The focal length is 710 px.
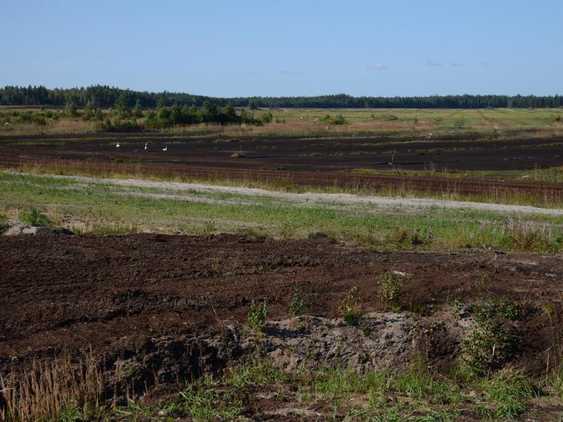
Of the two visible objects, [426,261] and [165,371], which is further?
[426,261]

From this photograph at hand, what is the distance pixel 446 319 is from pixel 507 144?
70.8 meters

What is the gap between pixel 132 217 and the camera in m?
20.3

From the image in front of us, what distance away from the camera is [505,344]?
331 inches

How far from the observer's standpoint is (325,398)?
7.58 meters

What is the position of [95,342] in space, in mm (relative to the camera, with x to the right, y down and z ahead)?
(-2177, 1541, 8301)

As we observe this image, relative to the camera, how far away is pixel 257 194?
30.0 meters

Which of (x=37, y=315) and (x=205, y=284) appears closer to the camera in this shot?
(x=37, y=315)

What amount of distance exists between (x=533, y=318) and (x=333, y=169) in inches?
1548

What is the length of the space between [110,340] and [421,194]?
75.2ft

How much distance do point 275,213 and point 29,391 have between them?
14575 mm

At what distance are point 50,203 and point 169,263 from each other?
12183 millimetres

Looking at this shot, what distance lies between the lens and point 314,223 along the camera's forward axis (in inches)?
760

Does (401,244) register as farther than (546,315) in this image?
Yes

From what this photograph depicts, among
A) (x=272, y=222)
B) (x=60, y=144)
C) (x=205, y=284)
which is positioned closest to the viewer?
(x=205, y=284)

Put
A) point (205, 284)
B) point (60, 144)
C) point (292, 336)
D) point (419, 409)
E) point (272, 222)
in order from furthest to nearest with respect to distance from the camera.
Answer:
point (60, 144) > point (272, 222) > point (205, 284) > point (292, 336) > point (419, 409)

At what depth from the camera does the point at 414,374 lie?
27.1 feet

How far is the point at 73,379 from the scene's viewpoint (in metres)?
7.37

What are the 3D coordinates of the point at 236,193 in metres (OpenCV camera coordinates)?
(-1.87, -0.74, 29.68)

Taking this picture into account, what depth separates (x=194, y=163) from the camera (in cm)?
5225

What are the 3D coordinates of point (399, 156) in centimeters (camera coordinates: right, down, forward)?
(996, -463, 5998)

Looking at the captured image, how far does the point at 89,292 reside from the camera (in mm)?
10460

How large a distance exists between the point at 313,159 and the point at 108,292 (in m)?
47.8
